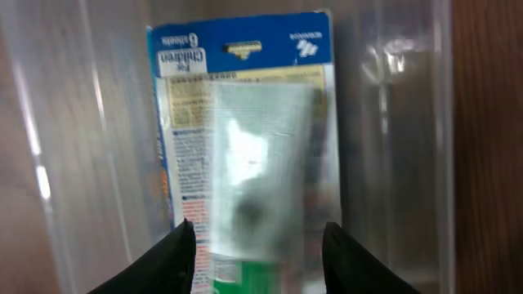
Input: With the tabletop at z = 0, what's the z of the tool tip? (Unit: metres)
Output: about 0.093 m
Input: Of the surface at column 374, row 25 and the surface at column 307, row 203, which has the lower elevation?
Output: the surface at column 374, row 25
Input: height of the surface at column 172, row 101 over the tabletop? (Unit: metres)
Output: about 0.034 m
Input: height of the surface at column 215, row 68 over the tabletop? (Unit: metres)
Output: about 0.038 m
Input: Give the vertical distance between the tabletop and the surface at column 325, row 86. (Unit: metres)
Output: about 0.039 m
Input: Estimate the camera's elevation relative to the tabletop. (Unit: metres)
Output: about 0.183 m
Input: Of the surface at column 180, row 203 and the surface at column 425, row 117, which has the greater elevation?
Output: the surface at column 180, row 203
